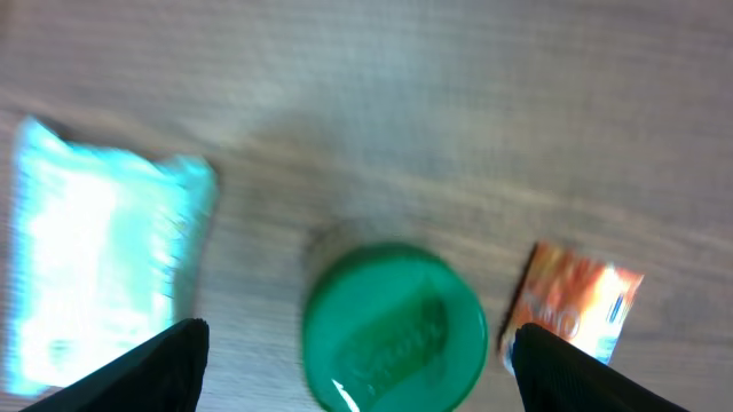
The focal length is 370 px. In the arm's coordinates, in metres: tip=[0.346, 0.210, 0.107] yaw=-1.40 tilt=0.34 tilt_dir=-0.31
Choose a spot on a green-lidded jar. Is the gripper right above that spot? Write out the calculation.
Green-lidded jar: pixel (395, 331)
Where the gripper would land: (349, 299)
Gap right in the picture ~ 0.016 m
Gap up in the picture ~ -0.012 m
Picture right, in the arm's axes = (cos(yaw), sin(yaw)) = (cos(-1.40), sin(-1.40)) = (0.170, -0.985)
Picture up, in the arm's axes = (-sin(yaw), cos(yaw)) = (0.985, 0.170)
Move = gap right * picture right + gap up * picture up = 0.016 * (0.170, -0.985) + (-0.012) * (0.985, 0.170) = (-0.009, -0.018) m
Goal = tip + move = (0.346, 0.210) + (-0.009, -0.018) = (0.337, 0.192) m
Length of the move = sqrt((-0.009)**2 + (-0.018)**2) = 0.02012 m
Lined up (within 0.02 m)? 0.02012 >= 0.02, so no
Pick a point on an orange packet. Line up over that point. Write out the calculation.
Orange packet: pixel (578, 291)
Where the gripper would land: (349, 299)
Gap right in the picture ~ 0.118 m
Gap up in the picture ~ -0.017 m, after correcting for the viewing angle (in raw pixels, the point is above the landing spot)
Picture right, in the arm's axes = (cos(yaw), sin(yaw)) = (cos(-1.40), sin(-1.40)) = (0.170, -0.985)
Picture up, in the arm's axes = (-sin(yaw), cos(yaw)) = (0.985, 0.170)
Move = gap right * picture right + gap up * picture up = 0.118 * (0.170, -0.985) + (-0.017) * (0.985, 0.170) = (0.003, -0.119) m
Goal = tip + move = (0.346, 0.210) + (0.003, -0.119) = (0.349, 0.091) m
Length of the move = sqrt(0.003**2 + (-0.119)**2) = 0.119 m
Already lined up (within 0.02 m)? 0.119 >= 0.02, so no
